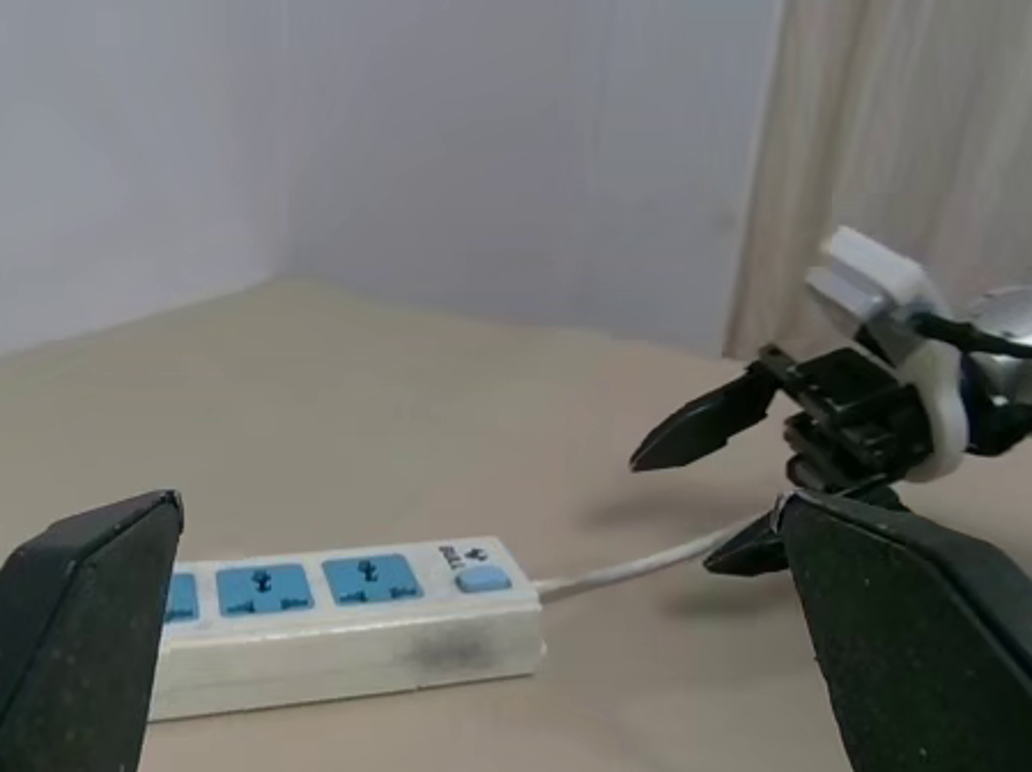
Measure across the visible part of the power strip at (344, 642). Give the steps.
True size ≈ 5.9 cm
Opposite edges: (334, 551), (350, 697)
Size in pixels = √((350 - 334)² + (697 - 551)²) = 147 px
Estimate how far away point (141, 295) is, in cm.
81.4
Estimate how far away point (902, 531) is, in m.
0.082
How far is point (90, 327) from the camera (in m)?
0.772
